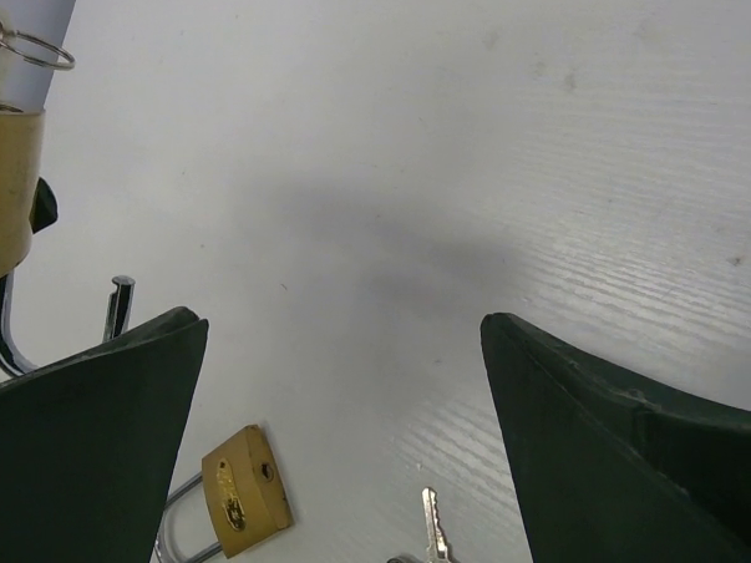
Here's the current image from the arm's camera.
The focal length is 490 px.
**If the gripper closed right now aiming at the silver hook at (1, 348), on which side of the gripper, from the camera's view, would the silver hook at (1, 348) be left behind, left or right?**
Left

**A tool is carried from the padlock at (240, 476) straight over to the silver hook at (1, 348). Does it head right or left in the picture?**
Left

